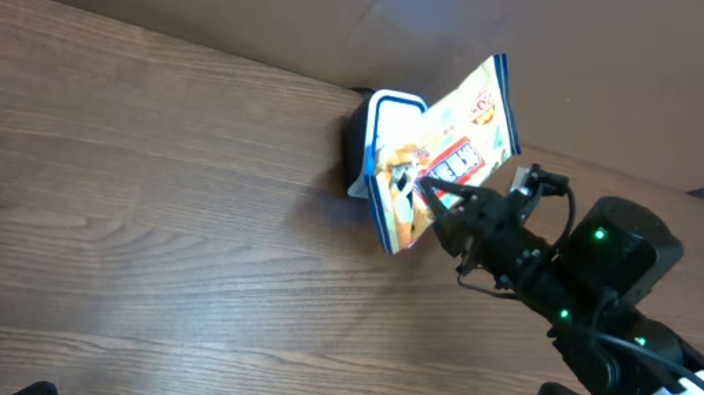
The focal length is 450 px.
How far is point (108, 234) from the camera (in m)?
0.488
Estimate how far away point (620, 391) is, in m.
0.359
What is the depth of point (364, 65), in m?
0.602
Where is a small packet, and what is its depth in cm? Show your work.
Location: (459, 143)
Endpoints: (374, 214), (508, 99)
Apparent size = √((508 - 374)² + (214 - 99)²) = 177 px
Actual size ≈ 19.8 cm
Depth = focal length × actual size / apparent size = 450 × 19.8 / 177 = 50.3 cm
